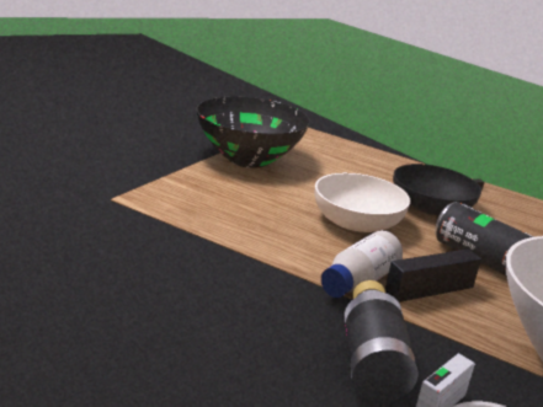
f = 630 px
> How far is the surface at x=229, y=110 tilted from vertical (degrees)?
25
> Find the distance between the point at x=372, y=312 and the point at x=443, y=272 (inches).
6
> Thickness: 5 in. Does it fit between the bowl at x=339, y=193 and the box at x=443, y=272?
nope
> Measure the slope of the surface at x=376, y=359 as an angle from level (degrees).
90
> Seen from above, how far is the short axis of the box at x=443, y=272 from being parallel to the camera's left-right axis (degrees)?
63
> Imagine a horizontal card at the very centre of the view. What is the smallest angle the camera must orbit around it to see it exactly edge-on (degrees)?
25
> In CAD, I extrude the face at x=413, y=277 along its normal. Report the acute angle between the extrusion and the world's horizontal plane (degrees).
1
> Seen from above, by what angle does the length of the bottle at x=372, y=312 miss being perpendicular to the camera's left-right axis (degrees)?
1
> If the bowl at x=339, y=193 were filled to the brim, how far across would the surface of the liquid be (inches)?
4
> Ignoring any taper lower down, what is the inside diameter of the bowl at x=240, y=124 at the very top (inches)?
6
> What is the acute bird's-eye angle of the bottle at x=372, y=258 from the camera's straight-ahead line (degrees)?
37
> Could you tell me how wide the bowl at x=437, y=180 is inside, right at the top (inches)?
5
